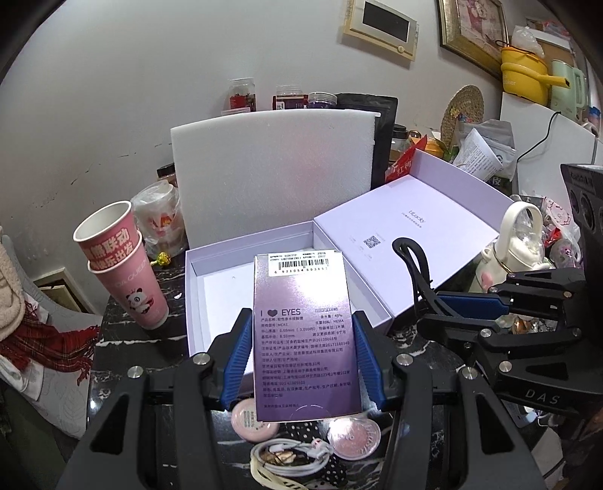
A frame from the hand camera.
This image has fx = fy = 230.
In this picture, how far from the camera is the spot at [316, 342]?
10.4 cm

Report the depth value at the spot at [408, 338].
27.4 cm

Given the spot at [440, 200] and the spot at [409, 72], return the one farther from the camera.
The spot at [409, 72]

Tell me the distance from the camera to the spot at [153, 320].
27.3 cm

